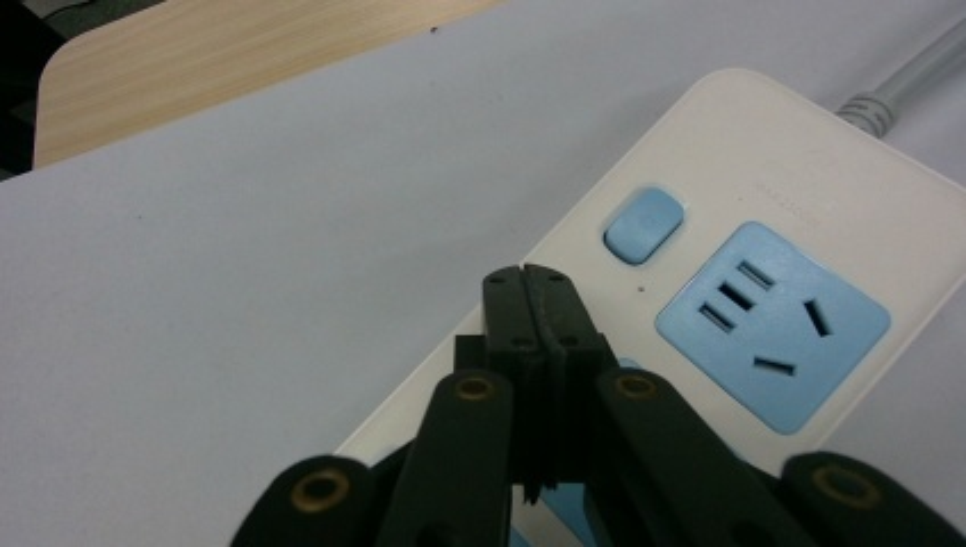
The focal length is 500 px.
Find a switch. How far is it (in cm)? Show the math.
Position in the image: (645, 222)
Opposite edges: (614, 254), (668, 196)
Span in pixels = √((668 - 614)² + (254 - 196)²) = 79 px
Actual span ≈ 1.8 cm
Distance = focal length × actual span / span in pixels = 500 × 1.8 / 79 = 11.4 cm
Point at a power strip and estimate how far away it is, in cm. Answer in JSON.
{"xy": [730, 206], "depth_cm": 11.1}
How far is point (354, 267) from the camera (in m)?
0.157
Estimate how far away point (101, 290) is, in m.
0.172
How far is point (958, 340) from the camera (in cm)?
12.2
